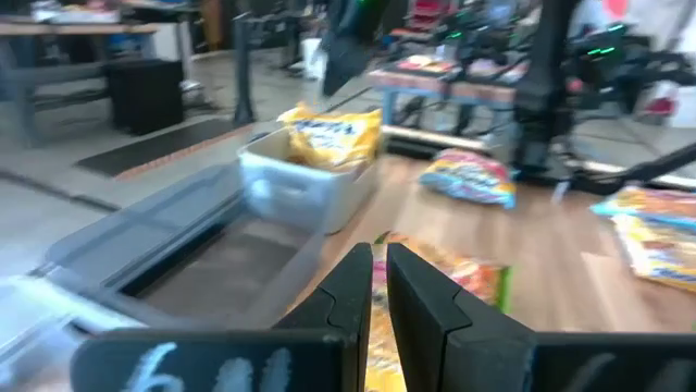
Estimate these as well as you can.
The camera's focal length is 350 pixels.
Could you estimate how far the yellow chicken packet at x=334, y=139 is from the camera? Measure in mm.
about 489 millimeters
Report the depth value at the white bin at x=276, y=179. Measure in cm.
about 37.7 centimeters
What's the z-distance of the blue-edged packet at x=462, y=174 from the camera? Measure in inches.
about 20.7 inches
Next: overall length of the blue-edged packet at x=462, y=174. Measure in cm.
about 12.8 centimeters
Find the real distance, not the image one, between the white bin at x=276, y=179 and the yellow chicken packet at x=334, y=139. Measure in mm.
about 140 millimeters
